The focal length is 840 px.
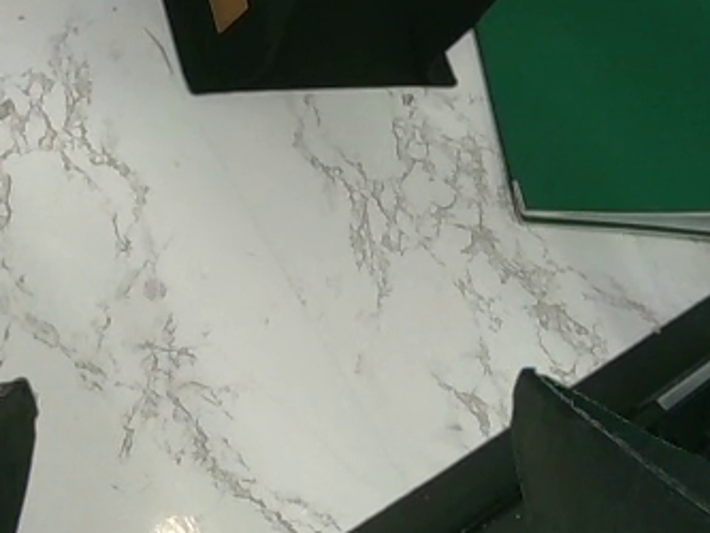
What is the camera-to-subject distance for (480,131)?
2.051ft

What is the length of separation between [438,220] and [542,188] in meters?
0.090

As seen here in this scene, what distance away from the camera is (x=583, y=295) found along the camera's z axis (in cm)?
60.5

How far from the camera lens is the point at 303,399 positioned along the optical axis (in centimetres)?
47.5

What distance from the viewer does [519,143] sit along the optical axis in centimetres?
62.4

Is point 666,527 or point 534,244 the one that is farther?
point 534,244

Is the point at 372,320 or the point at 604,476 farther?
the point at 372,320

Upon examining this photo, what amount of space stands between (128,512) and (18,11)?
1.001 feet

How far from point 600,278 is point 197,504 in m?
0.342

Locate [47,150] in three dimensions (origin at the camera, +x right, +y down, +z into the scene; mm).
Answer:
(-175, -66, 465)

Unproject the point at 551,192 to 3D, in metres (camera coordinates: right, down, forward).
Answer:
(0.138, -0.052, 0.611)

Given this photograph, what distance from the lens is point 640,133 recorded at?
650 millimetres

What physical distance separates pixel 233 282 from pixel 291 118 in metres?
0.130

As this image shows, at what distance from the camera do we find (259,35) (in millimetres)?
510

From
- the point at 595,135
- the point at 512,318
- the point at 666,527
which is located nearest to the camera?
the point at 666,527

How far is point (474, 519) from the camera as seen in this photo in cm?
49.6

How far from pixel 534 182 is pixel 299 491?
0.289 meters

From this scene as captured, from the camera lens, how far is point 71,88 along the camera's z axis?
0.488 meters

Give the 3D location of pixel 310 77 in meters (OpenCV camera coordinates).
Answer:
(-0.031, -0.126, 0.565)

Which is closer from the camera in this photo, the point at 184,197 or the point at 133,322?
the point at 133,322

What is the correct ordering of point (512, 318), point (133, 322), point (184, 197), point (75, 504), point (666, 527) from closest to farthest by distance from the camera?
point (666, 527)
point (75, 504)
point (133, 322)
point (184, 197)
point (512, 318)

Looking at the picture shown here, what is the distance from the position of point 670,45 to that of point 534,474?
629 mm

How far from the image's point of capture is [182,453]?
430mm
